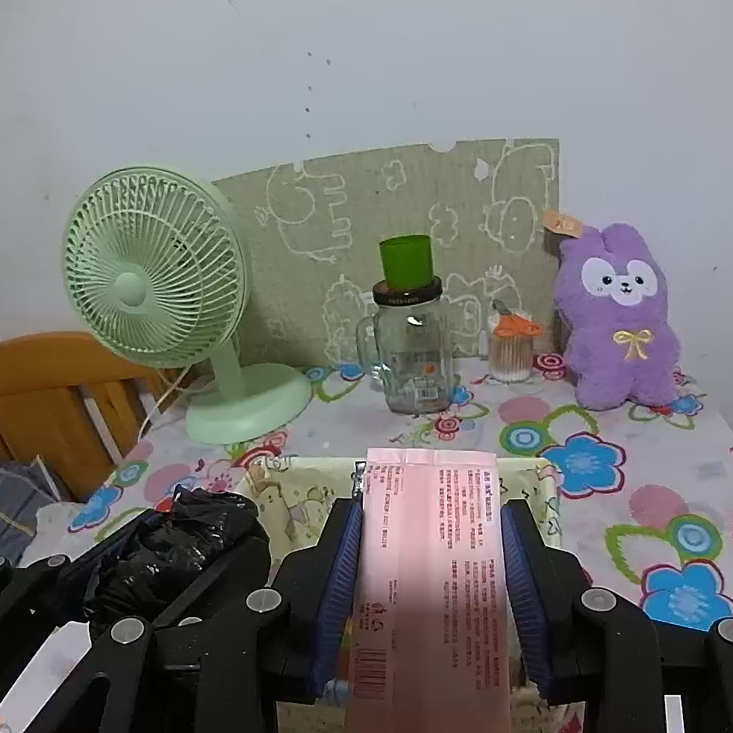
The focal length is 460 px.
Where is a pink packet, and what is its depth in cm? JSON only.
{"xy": [427, 709], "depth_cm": 8.9}
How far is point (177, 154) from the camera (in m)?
0.491
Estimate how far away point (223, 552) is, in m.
0.119
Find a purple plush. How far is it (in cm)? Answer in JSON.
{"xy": [610, 288], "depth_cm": 46.1}
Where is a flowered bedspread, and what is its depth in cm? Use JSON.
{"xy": [672, 520], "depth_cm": 32.7}
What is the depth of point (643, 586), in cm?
28.0
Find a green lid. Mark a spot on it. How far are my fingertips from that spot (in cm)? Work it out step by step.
Where the fingertips would meet: pixel (434, 524), depth: about 12.9 cm
Green lid: pixel (406, 257), depth: about 43.0 cm
Forward = object depth - fingertip depth = 43.0 - 12.9 = 30.1 cm
Right of the fingertips: about -2.4 cm
Down from the fingertips: about -17.1 cm
Straight-line distance = sqrt(forward^2 + right^2 + down^2) = sqrt(30.1^2 + (-2.4)^2 + (-17.1)^2) = 34.7 cm
